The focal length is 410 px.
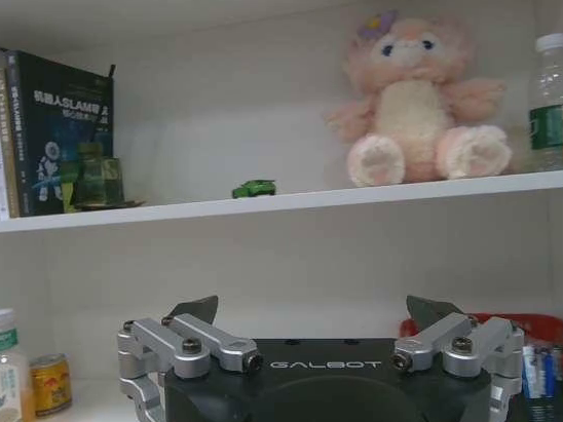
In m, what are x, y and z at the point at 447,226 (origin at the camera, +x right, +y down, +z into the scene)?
(0.282, 0.026, 0.678)

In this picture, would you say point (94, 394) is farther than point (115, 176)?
Yes

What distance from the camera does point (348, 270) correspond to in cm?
71.8

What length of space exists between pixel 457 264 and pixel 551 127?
0.874 ft

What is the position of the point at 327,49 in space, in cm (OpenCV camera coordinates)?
(8.0, -28.4, 70.4)

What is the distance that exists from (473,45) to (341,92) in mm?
216

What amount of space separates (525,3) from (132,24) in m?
0.66

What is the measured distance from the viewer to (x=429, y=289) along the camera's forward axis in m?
0.69

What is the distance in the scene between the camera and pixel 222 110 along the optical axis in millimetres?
753

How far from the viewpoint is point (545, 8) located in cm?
59.4

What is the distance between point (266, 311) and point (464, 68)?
1.729 ft

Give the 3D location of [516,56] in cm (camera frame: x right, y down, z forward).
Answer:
(38.0, -25.0, 63.8)

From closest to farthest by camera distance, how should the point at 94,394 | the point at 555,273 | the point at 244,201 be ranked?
1. the point at 244,201
2. the point at 555,273
3. the point at 94,394

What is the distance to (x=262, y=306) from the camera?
75.7 cm

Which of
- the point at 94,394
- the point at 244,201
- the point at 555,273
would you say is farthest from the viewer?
the point at 94,394

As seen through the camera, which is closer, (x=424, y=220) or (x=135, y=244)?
(x=424, y=220)

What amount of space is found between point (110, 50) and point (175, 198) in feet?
1.04

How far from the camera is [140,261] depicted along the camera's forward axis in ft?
2.65

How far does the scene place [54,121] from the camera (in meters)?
0.68

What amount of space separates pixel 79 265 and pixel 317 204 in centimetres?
59.1

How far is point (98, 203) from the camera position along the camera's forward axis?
672mm

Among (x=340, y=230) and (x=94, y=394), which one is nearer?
(x=340, y=230)

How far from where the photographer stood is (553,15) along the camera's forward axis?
1.874ft
